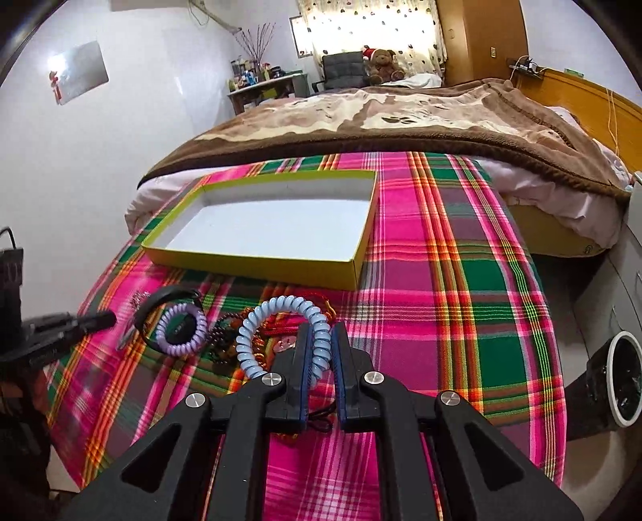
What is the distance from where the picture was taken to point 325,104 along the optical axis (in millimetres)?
1080

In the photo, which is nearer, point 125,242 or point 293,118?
point 293,118

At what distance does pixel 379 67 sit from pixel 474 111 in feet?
4.873

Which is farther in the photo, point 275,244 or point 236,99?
point 236,99

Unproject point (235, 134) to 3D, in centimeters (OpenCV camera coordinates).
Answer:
(-32.6, -52.6, 82.2)

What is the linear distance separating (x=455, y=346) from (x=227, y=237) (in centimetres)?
25.9

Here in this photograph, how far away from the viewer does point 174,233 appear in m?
0.313

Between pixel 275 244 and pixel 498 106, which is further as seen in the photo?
pixel 498 106

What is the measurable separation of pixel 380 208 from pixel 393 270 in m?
0.096

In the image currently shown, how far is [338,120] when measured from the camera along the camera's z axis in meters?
0.803

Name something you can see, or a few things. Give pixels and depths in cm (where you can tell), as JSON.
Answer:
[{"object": "plaid cloth", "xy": [441, 280], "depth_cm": 18.1}, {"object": "pale blue coiled plastic bracelet", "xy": [280, 316]}]

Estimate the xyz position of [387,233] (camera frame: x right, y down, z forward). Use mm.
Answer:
(66, -35, 232)

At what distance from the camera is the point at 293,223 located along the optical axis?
27.2 centimetres

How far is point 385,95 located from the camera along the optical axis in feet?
3.866

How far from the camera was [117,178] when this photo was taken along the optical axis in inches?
41.58

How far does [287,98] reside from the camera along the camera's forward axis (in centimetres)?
159.7

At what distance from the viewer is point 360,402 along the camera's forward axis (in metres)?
0.068

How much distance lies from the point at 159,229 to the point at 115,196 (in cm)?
132.9
